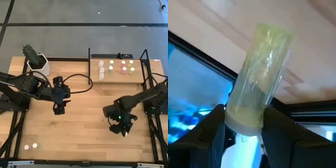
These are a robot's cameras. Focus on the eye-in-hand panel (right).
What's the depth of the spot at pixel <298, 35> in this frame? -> Roughly 16.8 cm.
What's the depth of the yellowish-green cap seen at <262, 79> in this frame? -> Roughly 10.1 cm.
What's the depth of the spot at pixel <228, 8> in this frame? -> Roughly 15.8 cm.
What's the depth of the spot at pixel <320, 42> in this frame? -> Roughly 16.8 cm.
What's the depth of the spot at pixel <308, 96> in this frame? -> Roughly 28.3 cm.
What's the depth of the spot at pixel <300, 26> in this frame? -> Roughly 15.7 cm.
